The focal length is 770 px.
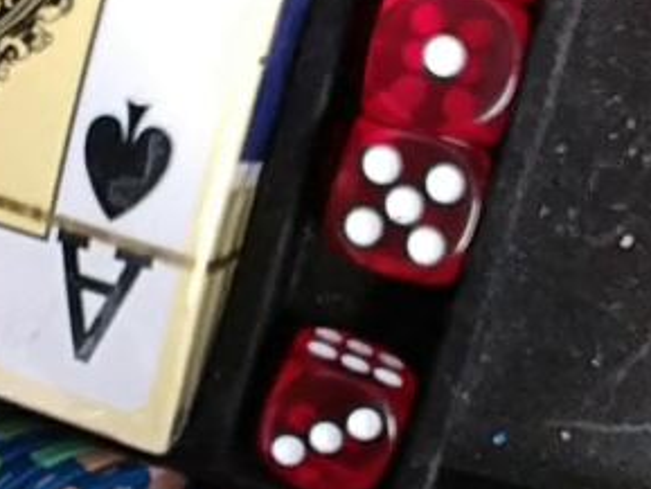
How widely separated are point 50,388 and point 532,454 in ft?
0.206

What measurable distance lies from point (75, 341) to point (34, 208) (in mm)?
15

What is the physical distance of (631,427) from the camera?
0.097 metres

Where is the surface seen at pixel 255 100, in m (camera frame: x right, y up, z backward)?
(-0.007, 0.014, -0.074)

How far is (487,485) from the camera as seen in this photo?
98mm

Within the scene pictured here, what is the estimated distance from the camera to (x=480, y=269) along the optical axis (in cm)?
8.5

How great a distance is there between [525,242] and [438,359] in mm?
20

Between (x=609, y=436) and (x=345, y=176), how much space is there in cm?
5.2

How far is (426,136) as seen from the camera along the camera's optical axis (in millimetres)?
79

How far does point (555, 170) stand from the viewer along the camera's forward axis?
9.2 cm

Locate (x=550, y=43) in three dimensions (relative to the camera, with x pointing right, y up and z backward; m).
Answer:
(0.025, 0.022, -0.081)

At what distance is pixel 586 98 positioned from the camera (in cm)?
9.0

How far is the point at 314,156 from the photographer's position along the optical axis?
0.289 feet

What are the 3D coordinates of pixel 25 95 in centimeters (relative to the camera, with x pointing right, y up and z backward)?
(-3.1, 1.5, -7.4)

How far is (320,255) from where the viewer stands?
0.318ft

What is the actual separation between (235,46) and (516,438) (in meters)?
0.063

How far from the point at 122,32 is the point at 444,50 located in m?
0.033

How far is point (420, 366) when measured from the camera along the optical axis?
91mm
